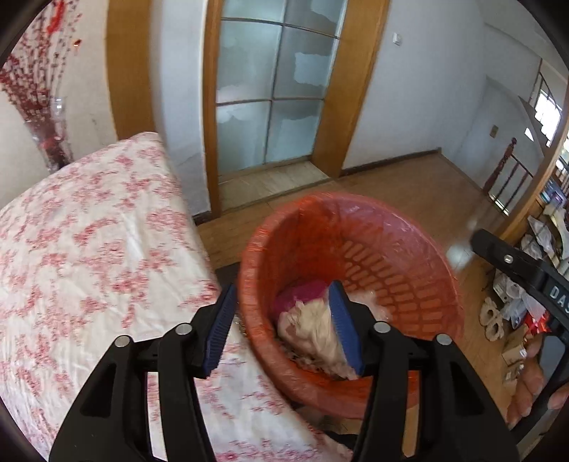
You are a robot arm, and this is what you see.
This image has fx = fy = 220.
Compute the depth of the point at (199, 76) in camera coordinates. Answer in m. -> Approximately 0.634 m.
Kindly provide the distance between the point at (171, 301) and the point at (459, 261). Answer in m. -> Somewhere around 1.851 m.
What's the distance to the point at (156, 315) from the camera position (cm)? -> I'd say 15.2 cm.
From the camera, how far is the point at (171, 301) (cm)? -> 16.3 cm, roughly.
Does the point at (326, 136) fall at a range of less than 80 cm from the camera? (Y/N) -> N
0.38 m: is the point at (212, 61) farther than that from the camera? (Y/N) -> Y
